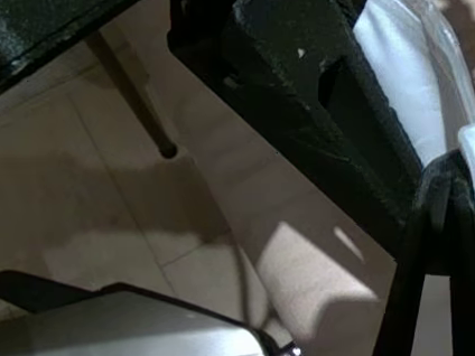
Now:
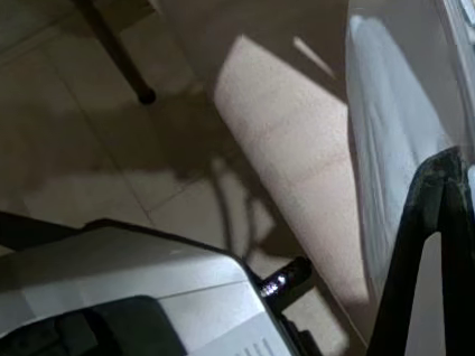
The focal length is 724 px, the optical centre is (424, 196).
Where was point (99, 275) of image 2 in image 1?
[113, 342]
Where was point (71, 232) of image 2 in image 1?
[87, 295]
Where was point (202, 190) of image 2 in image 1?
[222, 256]
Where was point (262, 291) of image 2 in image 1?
out of view
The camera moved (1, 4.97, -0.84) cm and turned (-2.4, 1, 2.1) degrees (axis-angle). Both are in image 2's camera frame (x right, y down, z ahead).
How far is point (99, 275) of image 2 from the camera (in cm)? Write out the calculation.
Same point in image 1: (113, 342)
Lens distortion: small
With the camera's turn undone = (113, 342) rotated by (2.4, -1, -2.1) degrees = (105, 323)
Parallax in y = 323 - 275 = 48 px
Pixels from centre = 323 - 196 = 127 px
Depth = (focal length · move down - pixels from centre · move ahead) / parallax = (724 · 4.97 - 127 · (-0.84)) / 48 = (3598.28 - (-106.68)) / 48 = 3704.96 / 48 = 77.2 cm
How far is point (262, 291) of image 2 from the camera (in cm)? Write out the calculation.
Same point in image 1: out of view, so can't triangulate
Depth by eye ≈ 79.1 cm
